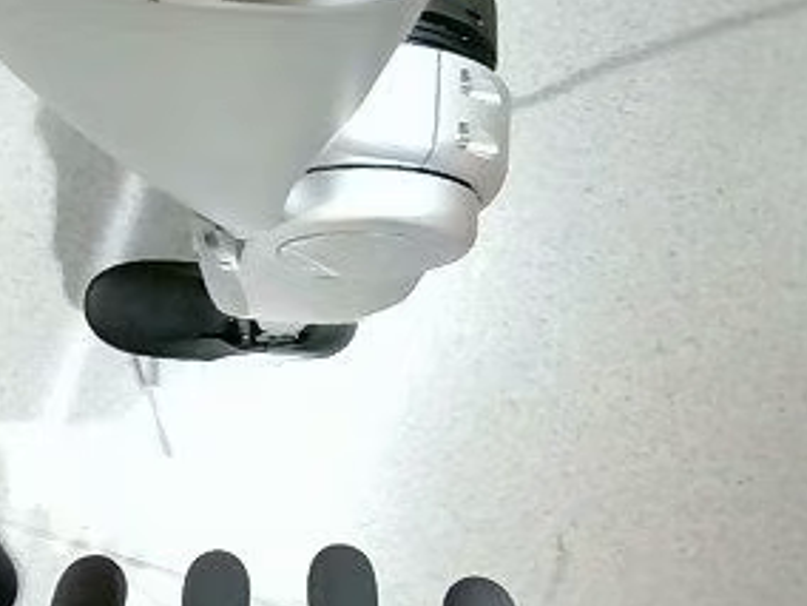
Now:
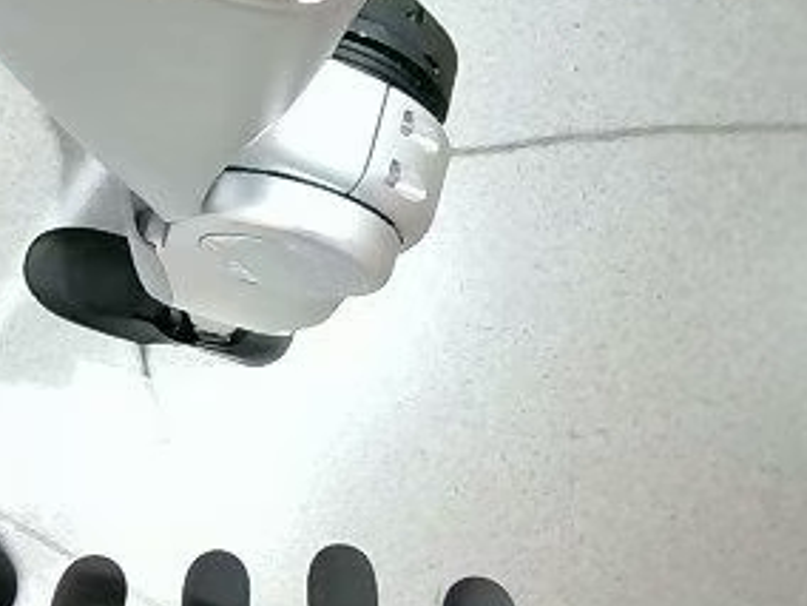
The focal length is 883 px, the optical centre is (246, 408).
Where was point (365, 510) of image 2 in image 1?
[467, 473]
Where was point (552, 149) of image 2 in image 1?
[576, 70]
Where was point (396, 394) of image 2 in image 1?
[473, 350]
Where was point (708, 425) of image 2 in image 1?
[799, 308]
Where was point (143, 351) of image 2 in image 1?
[208, 366]
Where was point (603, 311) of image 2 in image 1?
[665, 219]
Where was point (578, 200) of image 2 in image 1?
[614, 114]
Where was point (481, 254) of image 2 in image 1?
[528, 192]
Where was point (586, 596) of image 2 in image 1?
[711, 508]
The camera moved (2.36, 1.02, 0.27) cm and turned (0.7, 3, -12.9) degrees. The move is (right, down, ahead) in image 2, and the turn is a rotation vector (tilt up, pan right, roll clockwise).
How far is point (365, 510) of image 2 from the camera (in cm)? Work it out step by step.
In image 1: (467, 473)
Lens distortion: small
With the camera's turn undone = (467, 473) rotated by (-0.7, -3, 12.9) degrees = (398, 525)
Shift in x = 398 − 365 = 33 px
Pixels from centre = 398 − 246 = 152 px
Depth = (focal length × move right − pixels from centre × move ahead) ÷ shift = (883 × 2.36 − 152 × 0.27) ÷ 33 = (2083.88 − 41.04) ÷ 33 = 2042.84 ÷ 33 = 61.9 cm
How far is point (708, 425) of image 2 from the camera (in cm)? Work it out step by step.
In image 1: (799, 308)
Lens distortion: too large to triangulate
Depth ≈ 66.3 cm
